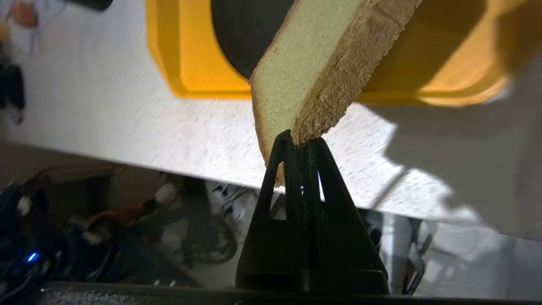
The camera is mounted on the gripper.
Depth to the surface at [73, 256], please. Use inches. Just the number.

21.0

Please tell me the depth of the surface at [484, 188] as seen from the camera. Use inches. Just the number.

8.8

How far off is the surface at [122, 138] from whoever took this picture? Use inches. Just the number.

19.8

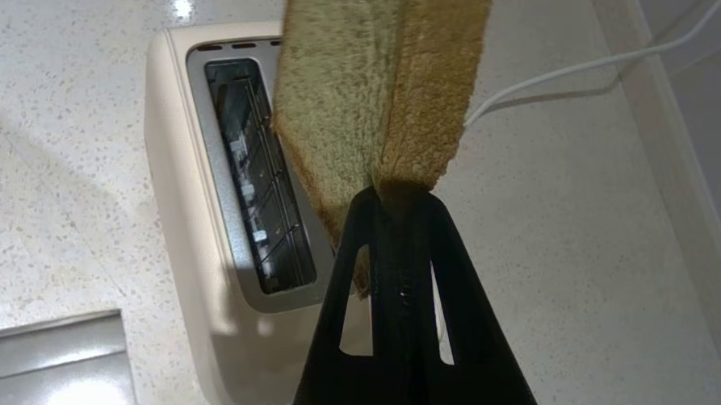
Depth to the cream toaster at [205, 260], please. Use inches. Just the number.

10.1

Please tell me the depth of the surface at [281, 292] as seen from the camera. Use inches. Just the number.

10.1

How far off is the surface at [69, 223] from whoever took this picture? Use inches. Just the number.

15.2

